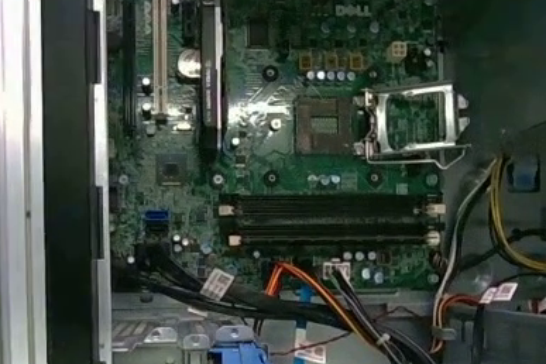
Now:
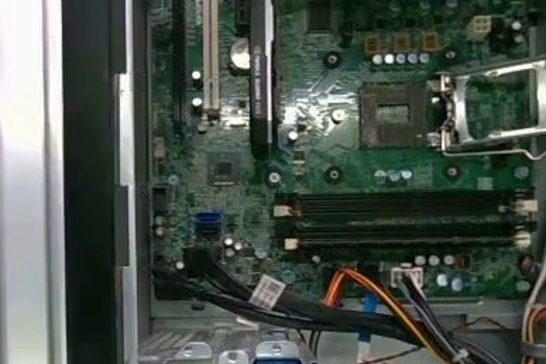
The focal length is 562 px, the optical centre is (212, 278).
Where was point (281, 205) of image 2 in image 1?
[225, 205]
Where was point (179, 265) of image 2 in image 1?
[130, 260]
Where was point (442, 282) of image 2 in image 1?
[366, 276]
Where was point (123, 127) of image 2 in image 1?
[97, 132]
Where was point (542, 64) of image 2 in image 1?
[449, 87]
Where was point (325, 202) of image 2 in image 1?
[264, 202]
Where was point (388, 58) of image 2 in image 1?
[320, 74]
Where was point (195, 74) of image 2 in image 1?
[145, 80]
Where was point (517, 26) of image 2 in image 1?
[428, 52]
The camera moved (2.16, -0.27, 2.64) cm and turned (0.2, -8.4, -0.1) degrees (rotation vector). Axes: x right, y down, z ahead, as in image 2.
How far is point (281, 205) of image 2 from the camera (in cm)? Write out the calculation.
In image 1: (225, 205)
Lens distortion: small
Corrected for the turn = (225, 205) rotated by (-0.2, 8.4, 0.1) degrees = (308, 206)
Shift in x = 308 − 281 = 27 px
Pixels from centre = 308 − 212 = 96 px
Depth = (focal length × move right − pixels from centre × move ahead) / shift = (562 × 2.16 − 96 × 2.64) / 27 = (1213.92 − 253.44) / 27 = 960.48 / 27 = 35.6 cm
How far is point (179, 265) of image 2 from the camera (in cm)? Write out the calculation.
In image 1: (130, 260)
Lens distortion: small
Corrected for the turn = (130, 260) rotated by (-0.2, 8.4, 0.1) degrees = (213, 262)
Shift in x = 213 − 179 = 34 px
Pixels from centre = 213 − 212 = 1 px
Depth = (focal length × move right − pixels from centre × move ahead) / shift = (562 × 2.16 − 1 × 2.64) / 34 = (1213.92 − 2.64) / 34 = 1211.28 / 34 = 35.6 cm
